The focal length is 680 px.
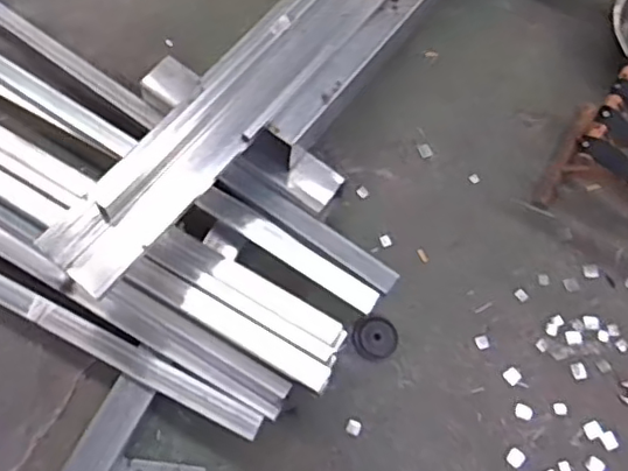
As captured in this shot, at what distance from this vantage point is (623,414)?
1461mm

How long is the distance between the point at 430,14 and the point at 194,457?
1.190 m

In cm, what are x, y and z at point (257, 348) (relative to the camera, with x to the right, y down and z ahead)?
(-10.7, 20.7, 129.3)

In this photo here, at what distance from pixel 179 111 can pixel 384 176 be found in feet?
1.729

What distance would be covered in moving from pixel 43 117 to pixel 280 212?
593 millimetres

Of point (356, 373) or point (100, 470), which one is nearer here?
point (100, 470)

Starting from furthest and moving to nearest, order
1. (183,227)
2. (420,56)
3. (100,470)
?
(420,56), (183,227), (100,470)

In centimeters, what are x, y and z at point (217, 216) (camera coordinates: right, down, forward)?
(-19.6, -4.1, 137.6)

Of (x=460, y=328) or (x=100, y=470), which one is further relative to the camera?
(x=460, y=328)

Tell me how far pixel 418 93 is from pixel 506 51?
0.798ft

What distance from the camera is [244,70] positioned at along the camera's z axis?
1298 millimetres

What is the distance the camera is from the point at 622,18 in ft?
5.696

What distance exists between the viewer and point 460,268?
152.9 cm

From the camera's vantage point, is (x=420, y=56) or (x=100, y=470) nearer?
(x=100, y=470)

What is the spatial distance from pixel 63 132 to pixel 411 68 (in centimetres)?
84.8

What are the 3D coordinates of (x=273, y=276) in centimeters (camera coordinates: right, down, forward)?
(-8.2, 7.9, 136.6)

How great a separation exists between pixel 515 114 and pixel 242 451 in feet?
3.203

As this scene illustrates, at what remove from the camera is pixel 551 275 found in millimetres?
1539

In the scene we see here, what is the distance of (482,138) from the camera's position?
161.2cm

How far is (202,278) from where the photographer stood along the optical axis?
4.462 feet

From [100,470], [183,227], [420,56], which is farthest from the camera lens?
[420,56]

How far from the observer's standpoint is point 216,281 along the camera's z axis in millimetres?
1364

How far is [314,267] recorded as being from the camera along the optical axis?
1357mm
